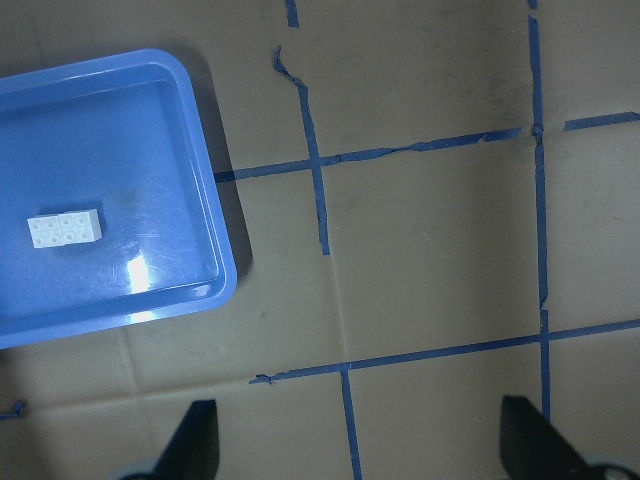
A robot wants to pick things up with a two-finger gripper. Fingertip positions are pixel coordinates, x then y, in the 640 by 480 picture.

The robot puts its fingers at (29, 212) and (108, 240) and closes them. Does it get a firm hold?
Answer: Yes

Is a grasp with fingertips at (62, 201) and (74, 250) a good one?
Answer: Yes

